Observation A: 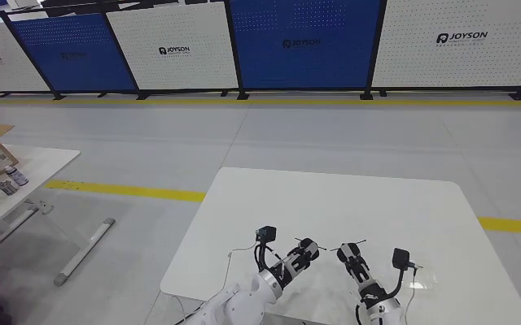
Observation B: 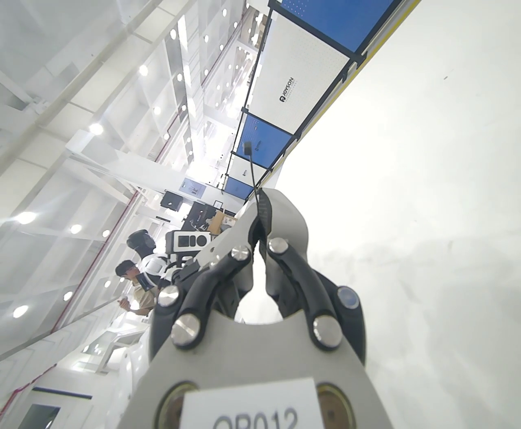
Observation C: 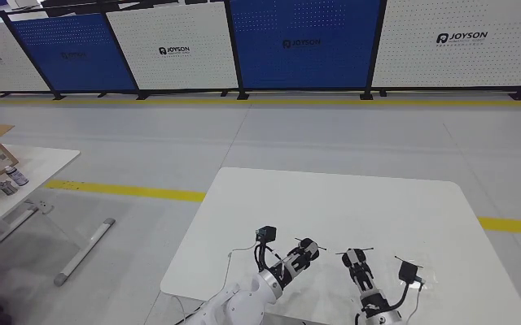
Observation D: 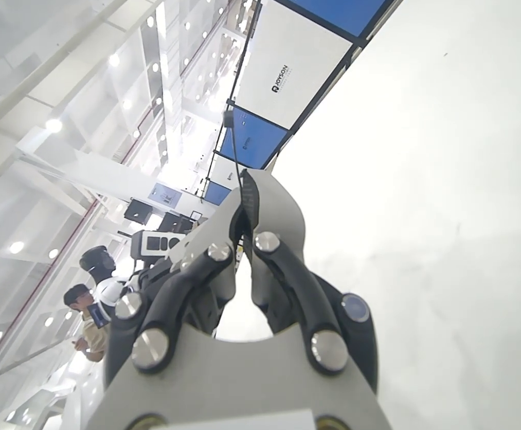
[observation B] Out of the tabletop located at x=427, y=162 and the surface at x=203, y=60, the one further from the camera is the surface at x=203, y=60.
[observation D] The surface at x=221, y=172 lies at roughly 15.7 feet from the camera.
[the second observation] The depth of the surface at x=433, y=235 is 0.5 feet.
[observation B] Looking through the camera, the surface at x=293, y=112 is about 9.5 feet away.
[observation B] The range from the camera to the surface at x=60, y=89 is 16.1 feet.
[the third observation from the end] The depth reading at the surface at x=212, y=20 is 23.7 feet.
